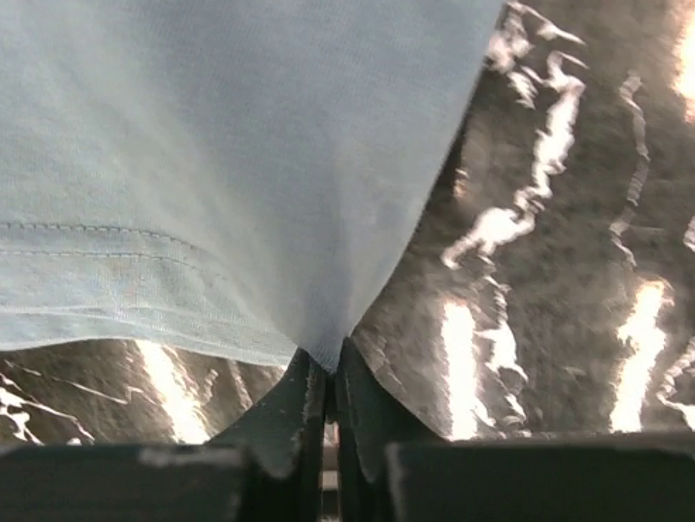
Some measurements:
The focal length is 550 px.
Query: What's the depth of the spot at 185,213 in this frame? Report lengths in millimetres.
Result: about 133 mm
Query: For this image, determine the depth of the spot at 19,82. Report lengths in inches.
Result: about 4.7 in
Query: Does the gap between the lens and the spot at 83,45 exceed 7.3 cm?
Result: yes
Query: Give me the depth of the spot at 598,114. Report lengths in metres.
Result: about 0.115 m
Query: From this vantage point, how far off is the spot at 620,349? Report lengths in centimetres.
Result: about 15.1 cm
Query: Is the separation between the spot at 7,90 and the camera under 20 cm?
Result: yes
